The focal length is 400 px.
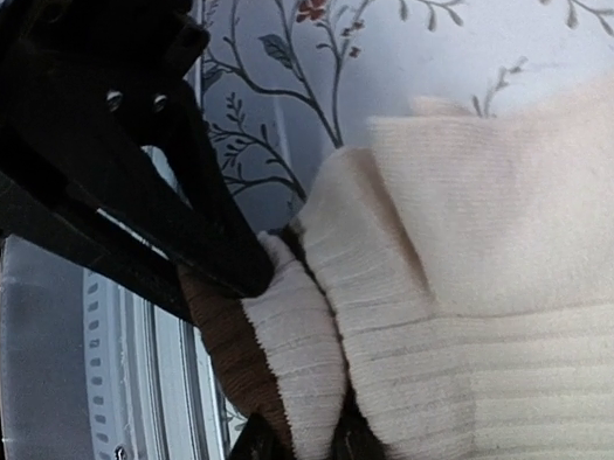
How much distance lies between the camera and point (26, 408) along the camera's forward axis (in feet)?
1.00

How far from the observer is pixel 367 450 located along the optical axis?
72mm

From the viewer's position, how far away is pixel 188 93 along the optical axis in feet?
0.39

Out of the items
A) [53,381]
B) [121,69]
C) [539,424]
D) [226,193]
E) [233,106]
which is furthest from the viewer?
[53,381]

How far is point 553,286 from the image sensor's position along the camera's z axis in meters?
0.07

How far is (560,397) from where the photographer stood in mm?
65

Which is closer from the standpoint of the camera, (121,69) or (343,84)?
(121,69)

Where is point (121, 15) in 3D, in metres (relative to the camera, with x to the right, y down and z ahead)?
(-0.055, -0.063, 0.097)

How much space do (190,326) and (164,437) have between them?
0.06 meters

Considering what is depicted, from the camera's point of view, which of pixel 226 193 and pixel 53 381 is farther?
pixel 53 381

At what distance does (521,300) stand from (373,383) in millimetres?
35

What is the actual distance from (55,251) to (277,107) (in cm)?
8.9

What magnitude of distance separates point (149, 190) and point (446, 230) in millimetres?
65

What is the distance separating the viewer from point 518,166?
0.08 meters

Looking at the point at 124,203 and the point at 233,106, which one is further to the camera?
the point at 233,106

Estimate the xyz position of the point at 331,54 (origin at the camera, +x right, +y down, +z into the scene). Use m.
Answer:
(0.009, -0.060, 0.127)

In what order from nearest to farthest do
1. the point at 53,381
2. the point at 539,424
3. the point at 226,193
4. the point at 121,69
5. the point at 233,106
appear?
the point at 539,424, the point at 121,69, the point at 226,193, the point at 233,106, the point at 53,381

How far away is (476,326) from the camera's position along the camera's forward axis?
0.08 m

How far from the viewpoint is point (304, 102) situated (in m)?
0.13

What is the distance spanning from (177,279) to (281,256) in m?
0.03

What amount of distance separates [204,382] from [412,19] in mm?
144

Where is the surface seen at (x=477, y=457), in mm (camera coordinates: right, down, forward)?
(37, 50, 72)

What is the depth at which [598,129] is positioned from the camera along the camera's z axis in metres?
0.07
